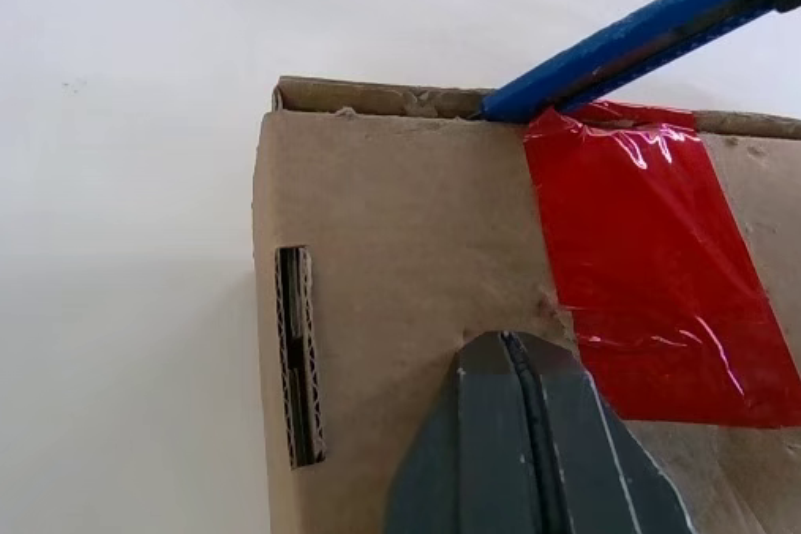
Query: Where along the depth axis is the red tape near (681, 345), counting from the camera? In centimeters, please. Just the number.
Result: 11.2
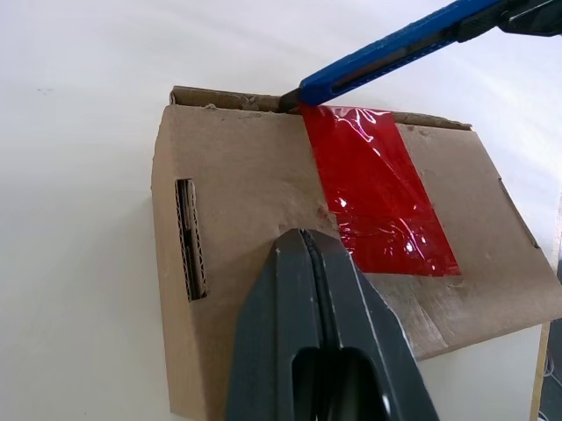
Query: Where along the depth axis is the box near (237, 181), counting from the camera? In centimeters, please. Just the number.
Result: 10.3
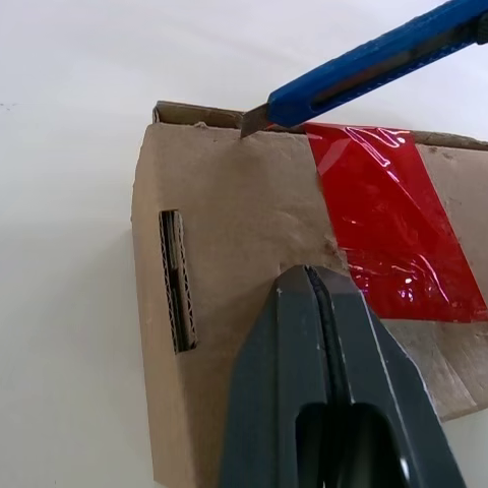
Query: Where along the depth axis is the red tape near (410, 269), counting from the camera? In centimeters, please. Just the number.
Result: 11.8
